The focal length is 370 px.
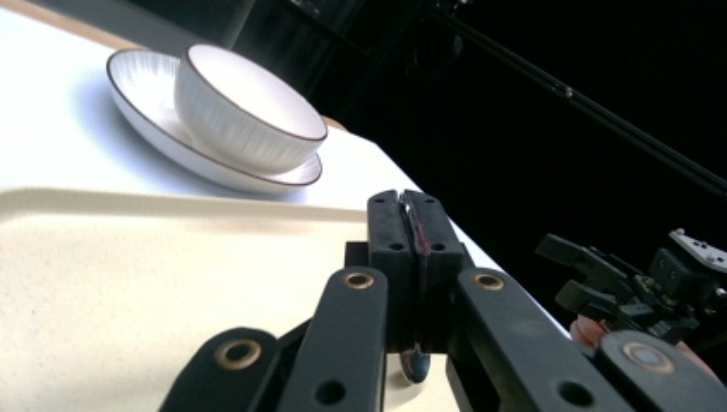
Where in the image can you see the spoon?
(415, 364)

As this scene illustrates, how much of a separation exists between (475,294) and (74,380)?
0.15m

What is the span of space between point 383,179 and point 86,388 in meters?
0.46

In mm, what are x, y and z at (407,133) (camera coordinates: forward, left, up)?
(1495, -174, 294)

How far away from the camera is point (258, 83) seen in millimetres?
323

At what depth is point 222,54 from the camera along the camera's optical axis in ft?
0.97

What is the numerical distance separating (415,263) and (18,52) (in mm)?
333

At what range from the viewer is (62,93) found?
0.26m

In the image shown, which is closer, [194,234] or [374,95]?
[194,234]

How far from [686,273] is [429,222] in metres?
0.34

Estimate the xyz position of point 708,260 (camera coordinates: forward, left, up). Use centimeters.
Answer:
(30.7, -28.7, -4.5)

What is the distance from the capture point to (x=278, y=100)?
1.080ft

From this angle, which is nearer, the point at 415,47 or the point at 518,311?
the point at 518,311

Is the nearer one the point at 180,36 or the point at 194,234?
the point at 194,234

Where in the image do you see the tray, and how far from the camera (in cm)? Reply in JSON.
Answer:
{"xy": [129, 277], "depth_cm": 17.7}

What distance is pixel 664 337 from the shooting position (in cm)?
30.0

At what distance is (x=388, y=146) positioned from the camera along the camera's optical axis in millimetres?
1542

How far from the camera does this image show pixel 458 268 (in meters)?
0.08

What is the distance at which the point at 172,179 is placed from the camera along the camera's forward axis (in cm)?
25.6
